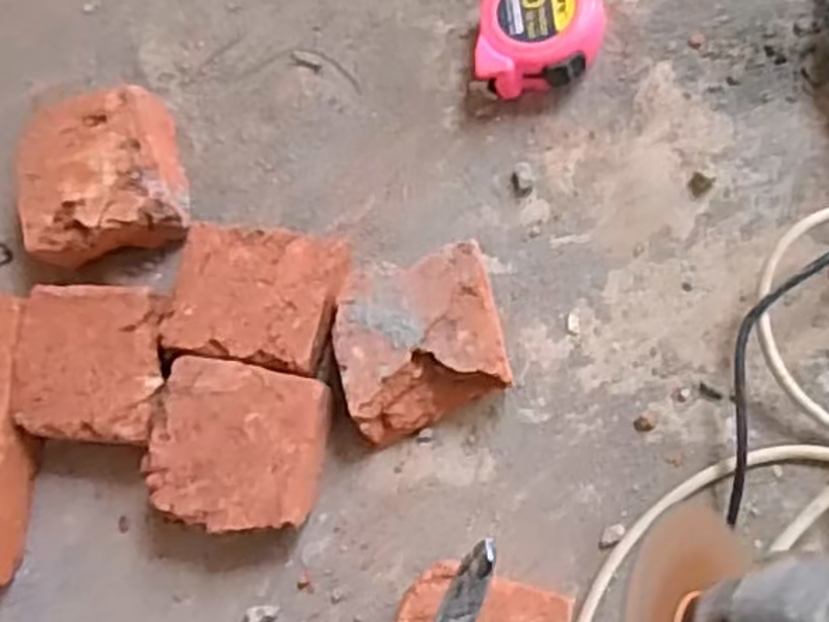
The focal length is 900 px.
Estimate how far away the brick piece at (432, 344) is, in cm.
61.4
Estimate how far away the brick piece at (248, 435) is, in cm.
61.2
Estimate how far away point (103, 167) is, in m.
0.63
